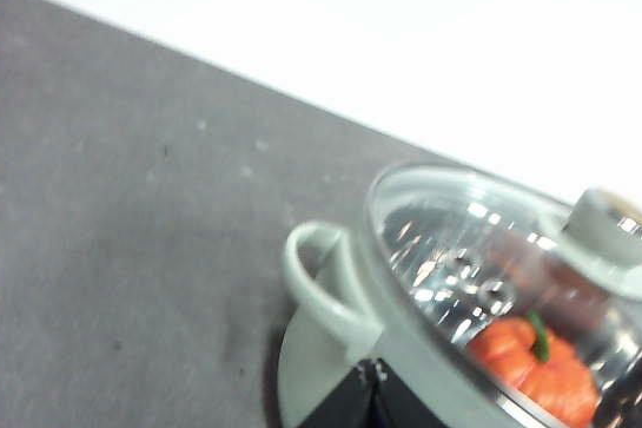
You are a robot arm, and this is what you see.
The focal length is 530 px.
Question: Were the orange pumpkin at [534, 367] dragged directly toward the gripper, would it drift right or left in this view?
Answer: left

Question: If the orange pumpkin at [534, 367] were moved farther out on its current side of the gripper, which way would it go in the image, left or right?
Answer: right

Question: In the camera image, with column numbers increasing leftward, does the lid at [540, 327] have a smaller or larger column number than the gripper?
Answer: smaller

